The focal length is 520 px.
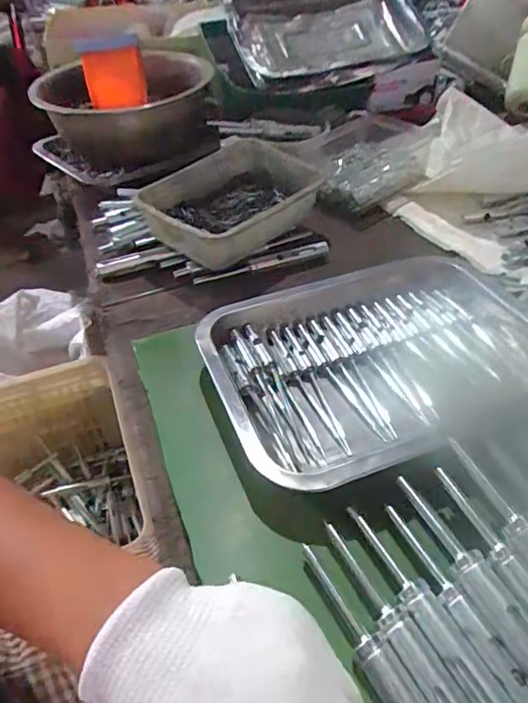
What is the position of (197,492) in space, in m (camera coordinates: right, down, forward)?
(-0.063, 0.133, 0.490)

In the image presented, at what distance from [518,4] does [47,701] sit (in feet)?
3.600

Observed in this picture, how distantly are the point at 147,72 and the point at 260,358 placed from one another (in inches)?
20.54

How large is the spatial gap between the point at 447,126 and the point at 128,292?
18.46 inches

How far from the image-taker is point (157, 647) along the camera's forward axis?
0.204m

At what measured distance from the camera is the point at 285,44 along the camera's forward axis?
0.742 metres

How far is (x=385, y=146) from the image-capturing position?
0.686 meters

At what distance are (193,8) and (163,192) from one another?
684mm

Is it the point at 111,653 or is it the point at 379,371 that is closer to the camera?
the point at 111,653

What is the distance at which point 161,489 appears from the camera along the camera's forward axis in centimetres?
35.4

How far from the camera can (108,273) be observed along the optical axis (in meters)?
0.528

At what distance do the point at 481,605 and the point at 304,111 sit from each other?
707 mm

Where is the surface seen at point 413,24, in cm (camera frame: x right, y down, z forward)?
(21.1, -46.1, 73.1)

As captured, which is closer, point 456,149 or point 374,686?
point 374,686

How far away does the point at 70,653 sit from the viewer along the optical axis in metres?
0.220

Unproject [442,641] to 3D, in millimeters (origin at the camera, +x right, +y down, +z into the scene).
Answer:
(93, 151, 270)

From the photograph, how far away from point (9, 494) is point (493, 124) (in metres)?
0.687

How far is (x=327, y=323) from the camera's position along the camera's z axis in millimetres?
445

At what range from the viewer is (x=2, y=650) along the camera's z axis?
367mm

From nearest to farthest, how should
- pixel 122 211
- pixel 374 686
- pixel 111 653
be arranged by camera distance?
pixel 111 653
pixel 374 686
pixel 122 211

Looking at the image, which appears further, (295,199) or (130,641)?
(295,199)

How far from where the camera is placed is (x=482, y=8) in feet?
2.740

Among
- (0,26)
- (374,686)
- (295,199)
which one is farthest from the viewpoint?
(0,26)
